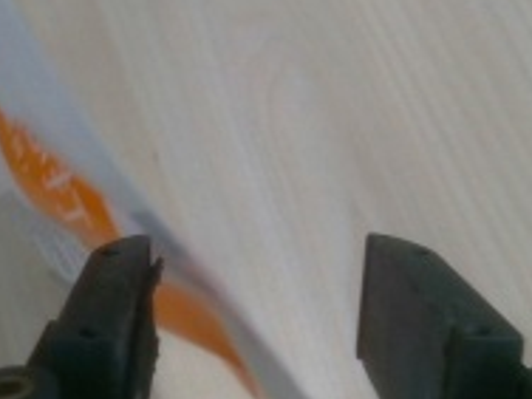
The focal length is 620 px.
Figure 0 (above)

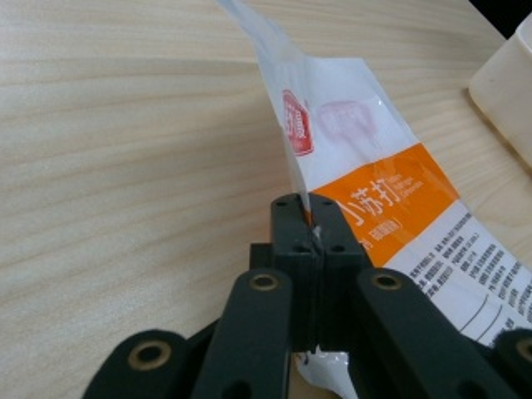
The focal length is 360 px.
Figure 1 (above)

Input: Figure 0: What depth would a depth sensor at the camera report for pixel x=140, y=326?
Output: 82 millimetres
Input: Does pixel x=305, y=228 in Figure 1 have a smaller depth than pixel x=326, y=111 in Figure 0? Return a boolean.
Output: True
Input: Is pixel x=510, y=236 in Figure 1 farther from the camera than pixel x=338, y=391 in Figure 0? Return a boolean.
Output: False
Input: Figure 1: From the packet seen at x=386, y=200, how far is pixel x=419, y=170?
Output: 39 millimetres
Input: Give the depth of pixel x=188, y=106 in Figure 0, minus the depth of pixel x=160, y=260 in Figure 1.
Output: 164 millimetres
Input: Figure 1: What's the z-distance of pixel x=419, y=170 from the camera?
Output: 188 millimetres
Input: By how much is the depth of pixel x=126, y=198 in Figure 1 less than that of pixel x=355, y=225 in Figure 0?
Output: 153 millimetres
